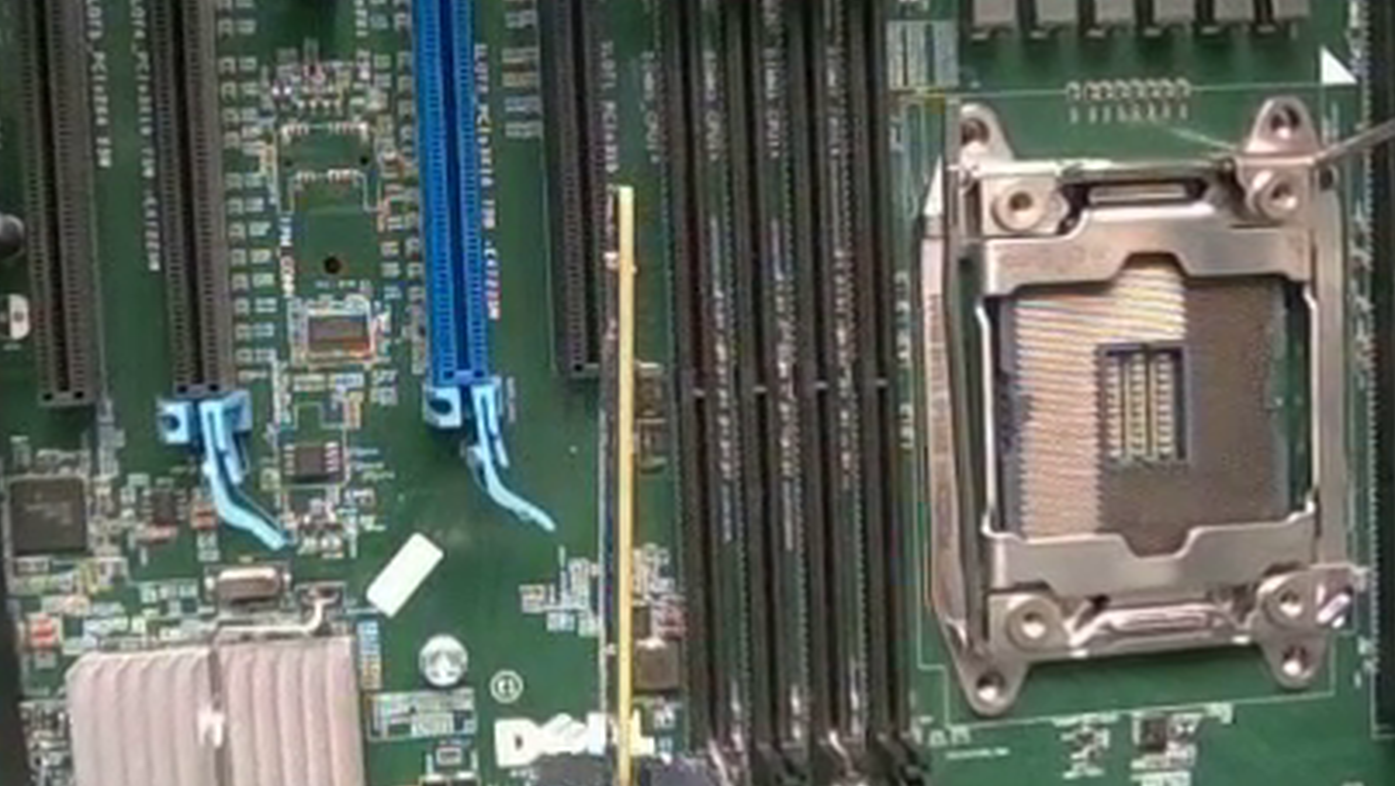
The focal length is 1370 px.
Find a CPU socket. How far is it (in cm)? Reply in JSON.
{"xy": [1130, 320], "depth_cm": 22.9}
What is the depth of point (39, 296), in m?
0.209
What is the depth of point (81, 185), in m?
0.211
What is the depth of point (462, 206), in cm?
21.2
